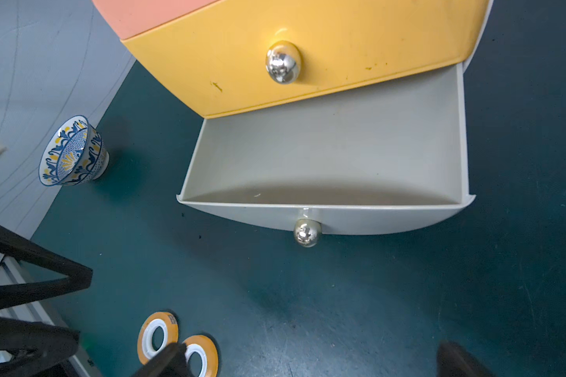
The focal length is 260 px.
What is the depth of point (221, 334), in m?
0.28
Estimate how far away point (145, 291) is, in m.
0.34
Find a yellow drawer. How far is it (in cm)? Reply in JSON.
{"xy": [369, 31], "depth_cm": 15.2}
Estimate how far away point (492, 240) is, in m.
0.21
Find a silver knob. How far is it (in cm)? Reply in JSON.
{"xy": [283, 54], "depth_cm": 16.2}
